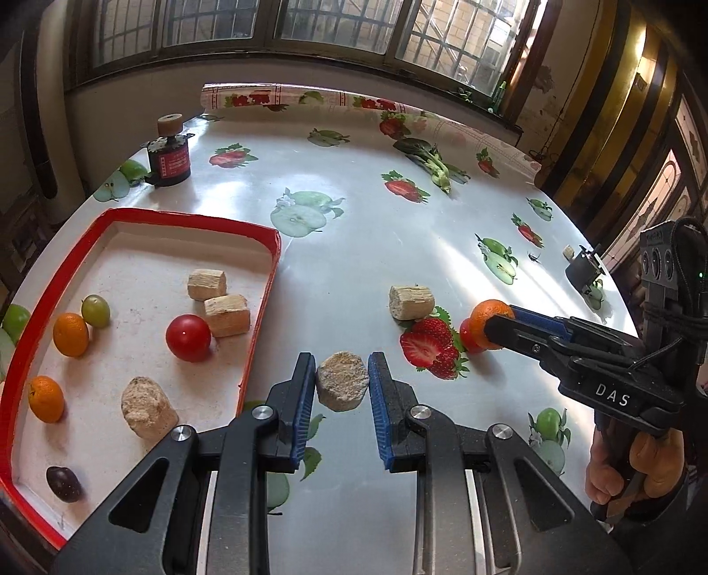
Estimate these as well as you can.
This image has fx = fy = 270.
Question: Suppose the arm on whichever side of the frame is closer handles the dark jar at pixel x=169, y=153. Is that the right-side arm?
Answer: No

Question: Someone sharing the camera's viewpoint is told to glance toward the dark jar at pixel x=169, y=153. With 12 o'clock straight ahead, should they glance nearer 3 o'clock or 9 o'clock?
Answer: 9 o'clock

